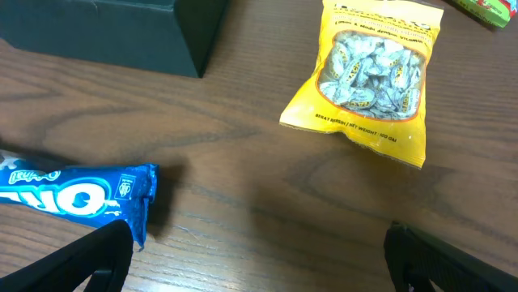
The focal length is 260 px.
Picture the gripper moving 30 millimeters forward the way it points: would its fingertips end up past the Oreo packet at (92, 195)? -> No.
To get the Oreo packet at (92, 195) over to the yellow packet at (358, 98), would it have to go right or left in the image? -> Right.
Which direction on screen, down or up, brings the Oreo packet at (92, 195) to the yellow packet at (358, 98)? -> Up.
